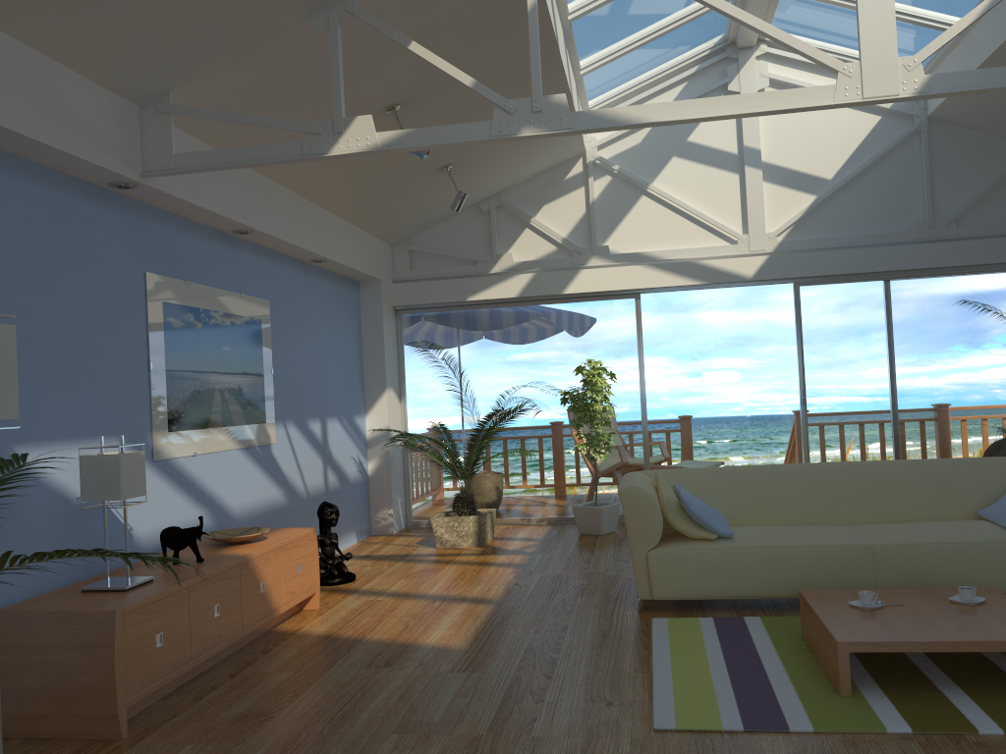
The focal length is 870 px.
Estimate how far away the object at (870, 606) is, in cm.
354.6
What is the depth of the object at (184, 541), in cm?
396.4
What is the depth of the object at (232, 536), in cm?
450.0
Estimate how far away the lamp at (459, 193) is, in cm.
654.7
